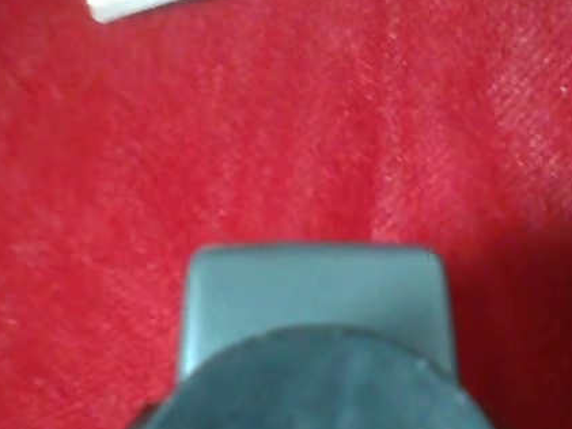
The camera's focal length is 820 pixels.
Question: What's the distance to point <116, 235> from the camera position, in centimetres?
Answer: 23.2 cm.

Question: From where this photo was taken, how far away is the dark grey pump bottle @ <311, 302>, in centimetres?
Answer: 11.2 cm.

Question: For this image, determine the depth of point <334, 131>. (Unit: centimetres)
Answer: 22.8 cm.

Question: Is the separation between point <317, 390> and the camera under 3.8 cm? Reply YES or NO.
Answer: NO.

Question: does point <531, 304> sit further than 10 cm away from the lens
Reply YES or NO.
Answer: YES.

